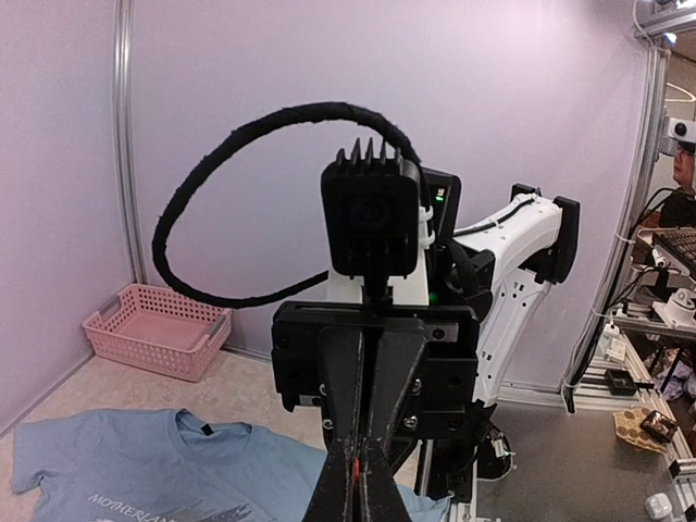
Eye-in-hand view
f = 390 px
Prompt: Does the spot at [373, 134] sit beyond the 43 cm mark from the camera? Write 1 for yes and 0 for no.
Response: 1

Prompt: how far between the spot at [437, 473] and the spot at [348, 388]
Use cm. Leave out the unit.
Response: 50.5

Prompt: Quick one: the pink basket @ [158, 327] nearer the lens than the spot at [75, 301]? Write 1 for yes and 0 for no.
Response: 0

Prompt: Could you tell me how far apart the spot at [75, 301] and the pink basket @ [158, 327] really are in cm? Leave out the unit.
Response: 21.4

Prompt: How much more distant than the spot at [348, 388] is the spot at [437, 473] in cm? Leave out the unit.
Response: 39.3

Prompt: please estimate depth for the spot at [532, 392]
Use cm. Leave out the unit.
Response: 71.3

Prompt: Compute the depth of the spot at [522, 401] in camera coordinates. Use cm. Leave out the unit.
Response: 69.0

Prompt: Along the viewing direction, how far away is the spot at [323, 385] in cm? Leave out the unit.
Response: 14.6

